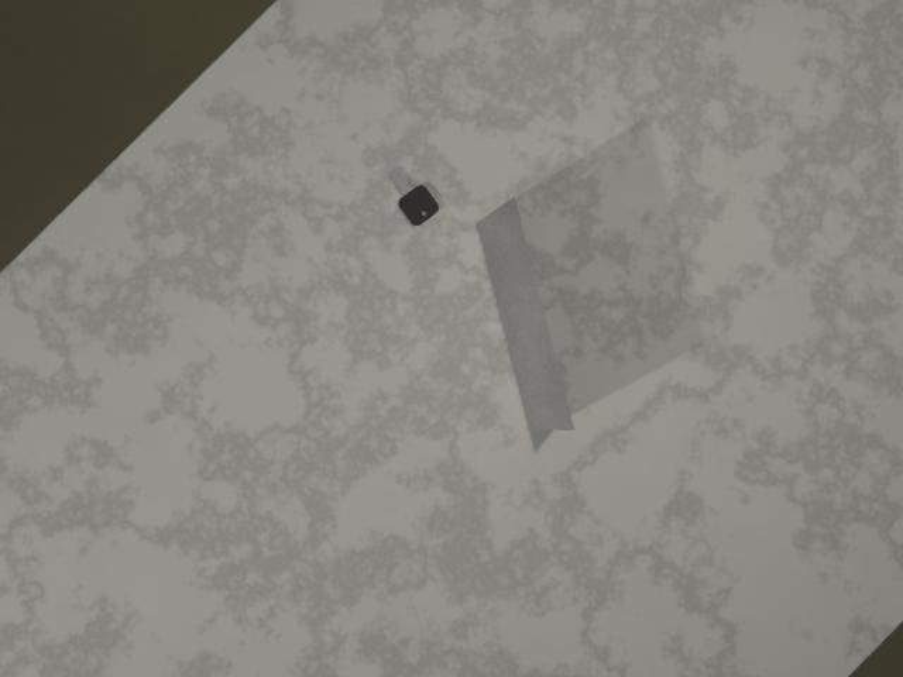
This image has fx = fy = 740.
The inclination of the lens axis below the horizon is 89 deg.
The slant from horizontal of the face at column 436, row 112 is 0 deg.
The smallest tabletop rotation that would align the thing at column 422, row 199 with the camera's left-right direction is 54 deg.
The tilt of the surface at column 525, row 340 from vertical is 21 deg.
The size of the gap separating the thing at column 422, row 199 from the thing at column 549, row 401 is 2.9 cm.
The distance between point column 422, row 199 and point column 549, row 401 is 17.4 cm.
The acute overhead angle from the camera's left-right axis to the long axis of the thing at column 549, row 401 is 76 deg.
